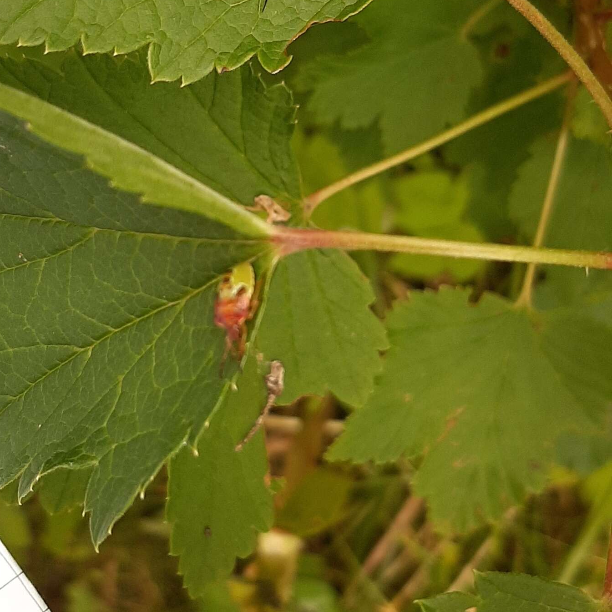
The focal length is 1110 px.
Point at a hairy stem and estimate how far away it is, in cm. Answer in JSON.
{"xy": [434, 140], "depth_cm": 15.6}
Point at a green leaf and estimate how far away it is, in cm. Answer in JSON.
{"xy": [240, 173], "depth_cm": 14.0}
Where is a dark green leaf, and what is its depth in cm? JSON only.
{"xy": [221, 489], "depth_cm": 14.8}
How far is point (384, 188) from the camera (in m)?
0.20
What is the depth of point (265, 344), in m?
0.15
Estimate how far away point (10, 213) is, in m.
0.13
